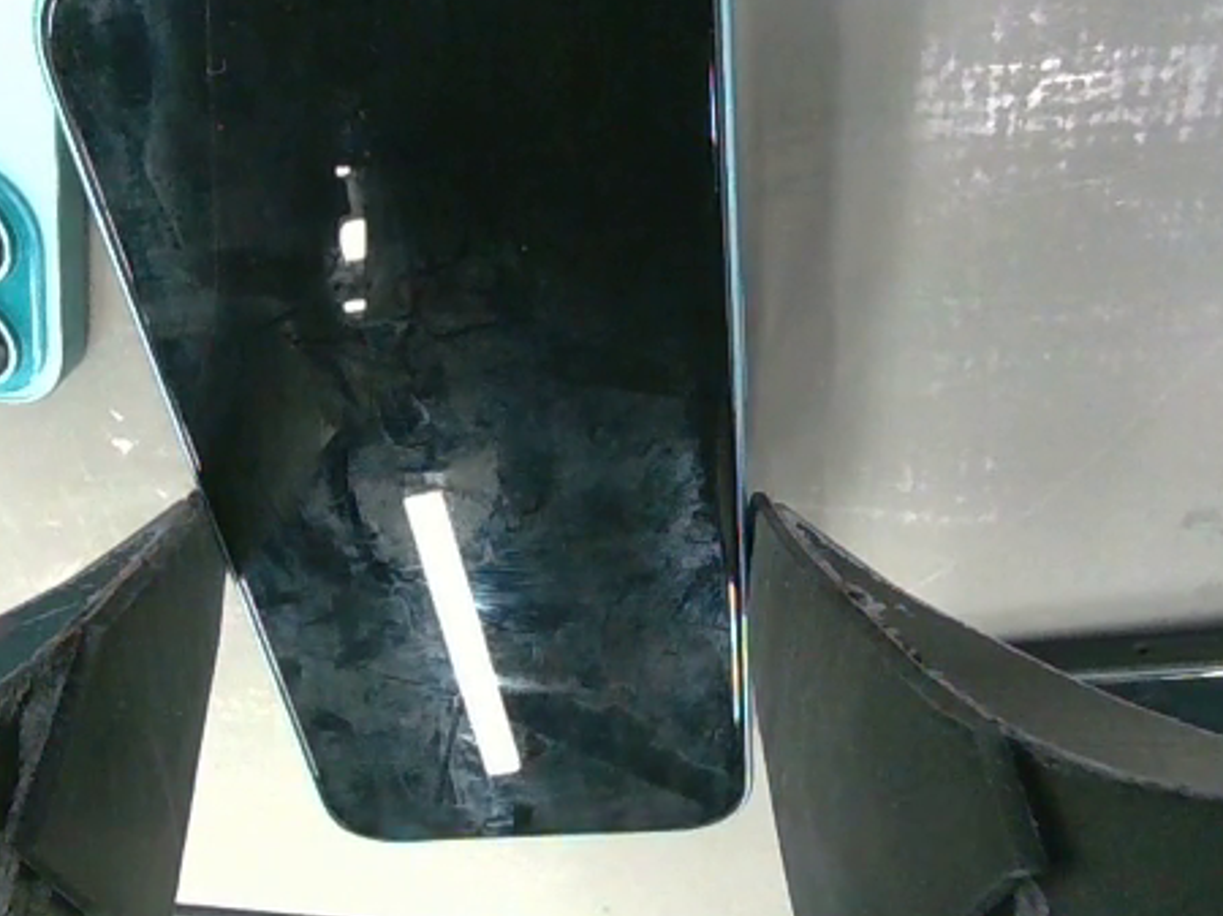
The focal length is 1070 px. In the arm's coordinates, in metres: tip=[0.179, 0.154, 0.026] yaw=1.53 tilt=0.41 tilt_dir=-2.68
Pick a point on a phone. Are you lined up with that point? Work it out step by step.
Phone: pixel (400, 139)
Where the gripper would land: (492, 523)
Offset right in the picture ≈ -0.007 m
Offset up in the picture ≈ 0.058 m
Picture right, in the arm's axes = (cos(yaw), sin(yaw)) = (cos(1.53), sin(1.53)) = (0.041, 0.999)
Picture up, in the arm's axes = (-sin(yaw), cos(yaw)) = (-0.999, 0.041)
Move = offset right · picture right + offset up · picture up = -0.007 · (0.041, 0.999) + 0.058 · (-0.999, 0.041) = (-0.058, -0.005) m
Goal = tip + move = (0.179, 0.154) + (-0.058, -0.005) = (0.121, 0.149) m
Distance to move = √((-0.058)² + (-0.005)²) = 0.058 m
Lined up (within 0.02 m)? 0.058 ≥ 0.02, so no
